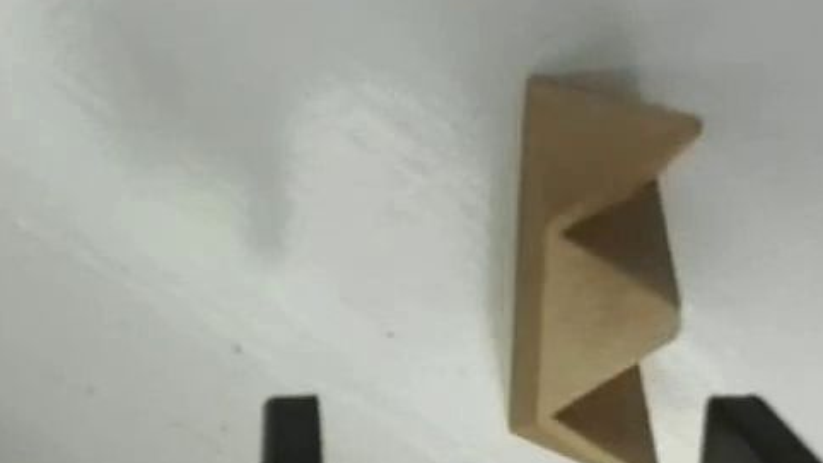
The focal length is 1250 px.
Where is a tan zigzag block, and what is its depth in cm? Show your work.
Position in the image: (584, 281)
Edge pixels: (575, 461), (615, 78)
Size in the image = sqrt((615 - 575)^2 + (461 - 78)^2) = 385 px
Actual size: about 6.1 cm
Depth = focal length * actual size / size in the image = 1250 * 6.1 / 385 = 19.8 cm
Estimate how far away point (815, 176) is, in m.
0.198
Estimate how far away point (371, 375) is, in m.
0.212
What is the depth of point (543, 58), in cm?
18.6
